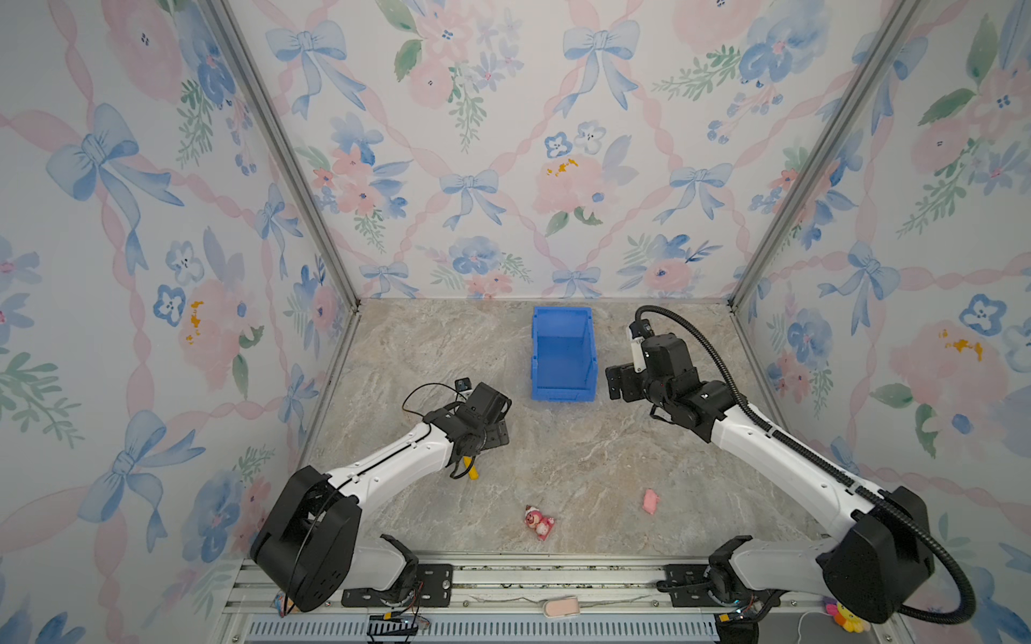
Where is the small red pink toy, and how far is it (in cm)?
(543, 525), 79.5 cm
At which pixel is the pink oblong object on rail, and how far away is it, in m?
(561, 607), 0.713 m
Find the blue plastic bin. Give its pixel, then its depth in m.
(556, 331), 1.112 m
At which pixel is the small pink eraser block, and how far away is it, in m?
(651, 500), 0.837 m
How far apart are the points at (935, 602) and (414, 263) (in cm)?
129.3
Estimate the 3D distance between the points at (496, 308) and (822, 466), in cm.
88.8
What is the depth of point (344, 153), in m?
0.912
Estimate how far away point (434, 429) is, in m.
0.601
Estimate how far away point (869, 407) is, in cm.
80.0
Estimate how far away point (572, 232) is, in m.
1.072
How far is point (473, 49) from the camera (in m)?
0.768
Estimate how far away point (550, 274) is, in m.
1.189
